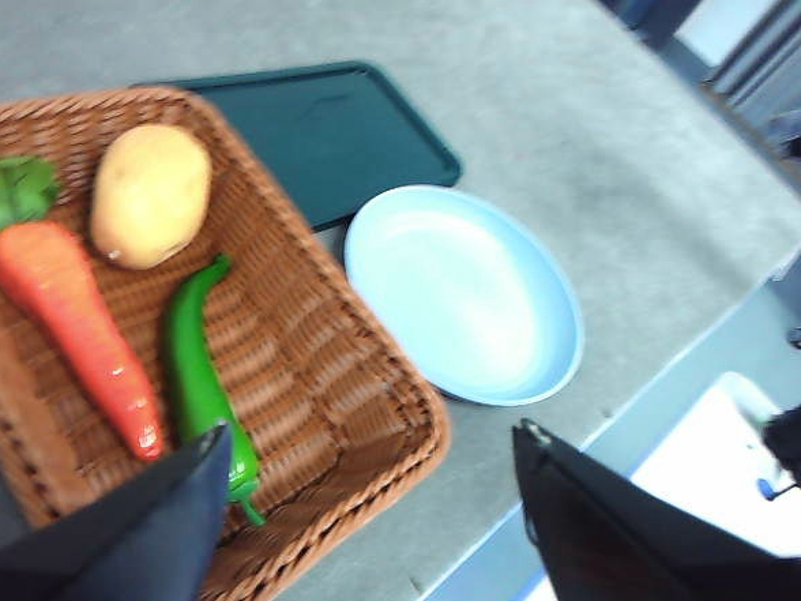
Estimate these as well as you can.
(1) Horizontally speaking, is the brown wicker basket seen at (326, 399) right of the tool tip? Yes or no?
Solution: No.
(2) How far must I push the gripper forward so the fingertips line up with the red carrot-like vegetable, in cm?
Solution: 16.3 cm.
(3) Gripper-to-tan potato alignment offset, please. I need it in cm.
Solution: Left: 12.1 cm / up: 1.7 cm.
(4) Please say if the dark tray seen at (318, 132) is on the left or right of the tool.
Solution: Left.
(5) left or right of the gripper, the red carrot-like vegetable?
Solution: Left.
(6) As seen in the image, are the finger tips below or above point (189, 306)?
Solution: Below.
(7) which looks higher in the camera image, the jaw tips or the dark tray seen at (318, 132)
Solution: The dark tray seen at (318, 132).
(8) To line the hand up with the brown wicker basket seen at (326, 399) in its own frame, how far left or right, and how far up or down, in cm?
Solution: Left: 2.9 cm / down: 10.1 cm.
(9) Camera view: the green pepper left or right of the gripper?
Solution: Left.
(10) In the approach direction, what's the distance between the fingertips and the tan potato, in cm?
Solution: 22.1 cm.
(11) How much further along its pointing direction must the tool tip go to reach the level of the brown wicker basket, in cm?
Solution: 20.8 cm.
